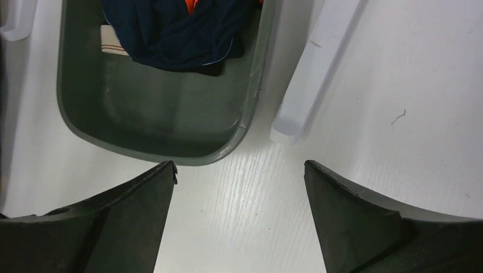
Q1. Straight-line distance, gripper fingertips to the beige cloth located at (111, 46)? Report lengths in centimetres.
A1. approximately 27.3 centimetres

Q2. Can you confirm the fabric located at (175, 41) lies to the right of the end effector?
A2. no

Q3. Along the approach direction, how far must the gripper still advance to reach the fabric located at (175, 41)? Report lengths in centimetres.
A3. approximately 15.8 centimetres

